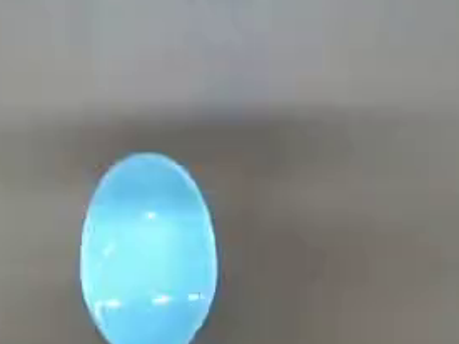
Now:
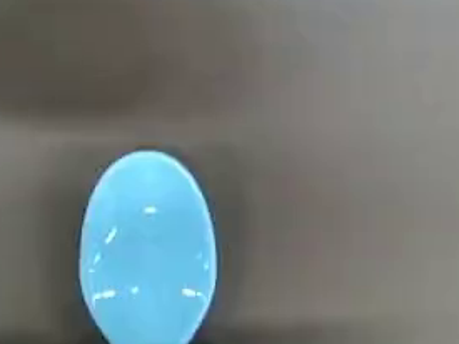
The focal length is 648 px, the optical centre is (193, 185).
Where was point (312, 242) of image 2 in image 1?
out of view
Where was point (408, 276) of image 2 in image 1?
out of view
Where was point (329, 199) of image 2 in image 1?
out of view
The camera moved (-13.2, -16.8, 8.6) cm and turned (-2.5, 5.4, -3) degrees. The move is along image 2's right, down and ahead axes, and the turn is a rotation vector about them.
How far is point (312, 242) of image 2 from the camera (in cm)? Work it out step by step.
In image 1: out of view, so can't triangulate
Estimated depth ≈ 16.5 cm
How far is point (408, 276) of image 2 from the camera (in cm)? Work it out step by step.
In image 1: out of view, so can't triangulate
Estimated depth ≈ 17.0 cm
